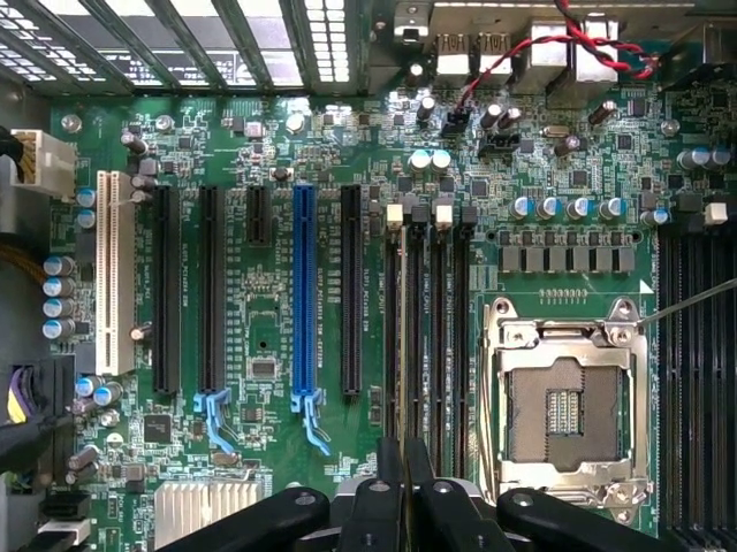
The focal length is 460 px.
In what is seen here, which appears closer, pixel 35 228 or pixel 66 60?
pixel 66 60

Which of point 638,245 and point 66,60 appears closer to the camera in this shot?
point 66,60

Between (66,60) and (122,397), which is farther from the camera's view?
(122,397)

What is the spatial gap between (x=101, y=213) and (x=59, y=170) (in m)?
0.03

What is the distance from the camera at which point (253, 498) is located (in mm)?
200

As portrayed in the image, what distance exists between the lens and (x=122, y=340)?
19.3 centimetres

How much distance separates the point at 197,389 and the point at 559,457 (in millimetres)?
166

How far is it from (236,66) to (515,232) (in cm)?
14.3

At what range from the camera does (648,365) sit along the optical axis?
0.21 meters

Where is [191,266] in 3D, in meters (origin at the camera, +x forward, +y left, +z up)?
(0.204, 0.079, 0.007)

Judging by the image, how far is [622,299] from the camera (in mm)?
206

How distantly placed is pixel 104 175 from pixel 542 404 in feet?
0.71

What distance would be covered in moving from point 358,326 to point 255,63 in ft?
0.38

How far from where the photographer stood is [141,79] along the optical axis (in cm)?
20.4

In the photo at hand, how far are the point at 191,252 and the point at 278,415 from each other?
8.4cm

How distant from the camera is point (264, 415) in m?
0.20

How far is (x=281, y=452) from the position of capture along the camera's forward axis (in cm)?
20.4

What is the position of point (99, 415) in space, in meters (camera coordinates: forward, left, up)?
(0.203, 0.121, -0.061)

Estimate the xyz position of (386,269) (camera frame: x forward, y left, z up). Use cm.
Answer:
(20.5, -0.8, 0.5)

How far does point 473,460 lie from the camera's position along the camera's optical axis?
20.3 cm

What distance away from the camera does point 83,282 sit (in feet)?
0.66
